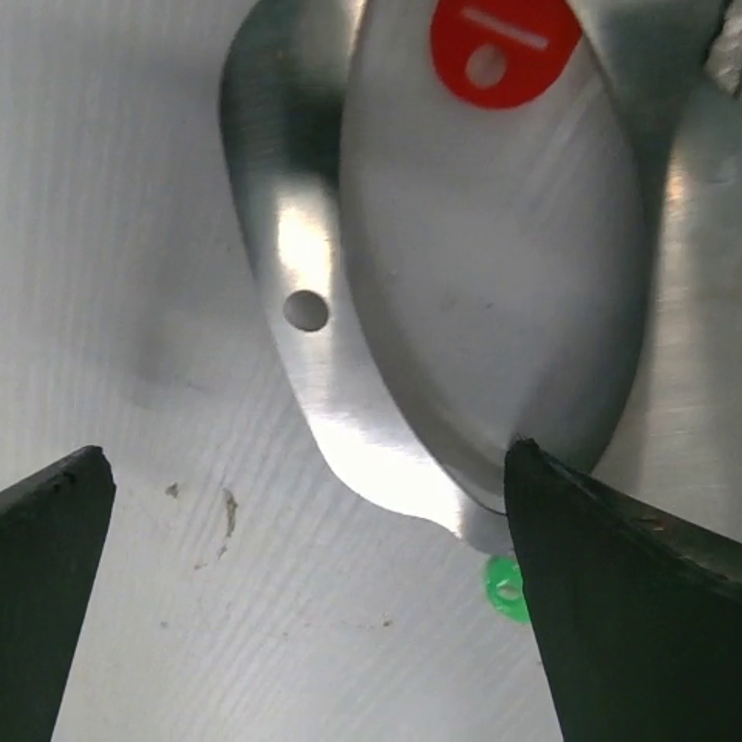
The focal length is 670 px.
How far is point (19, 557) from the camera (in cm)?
10.1
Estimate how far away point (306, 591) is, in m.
0.19
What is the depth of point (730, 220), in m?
0.11
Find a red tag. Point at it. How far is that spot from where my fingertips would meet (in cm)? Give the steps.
Where the fingertips would meet: pixel (305, 457), depth ≈ 14.9 cm
Red tag: pixel (504, 42), depth ≈ 10.4 cm
Ahead = object depth - fingertip depth = 10.4 - 14.9 = -4.5 cm
Right of the fingertips ≈ 3.2 cm
Down from the fingertips ≈ -7.0 cm
Distance = √(ahead² + right² + down²) = √((-4.5)² + 3.2² + (-7.0)²) = 8.9 cm
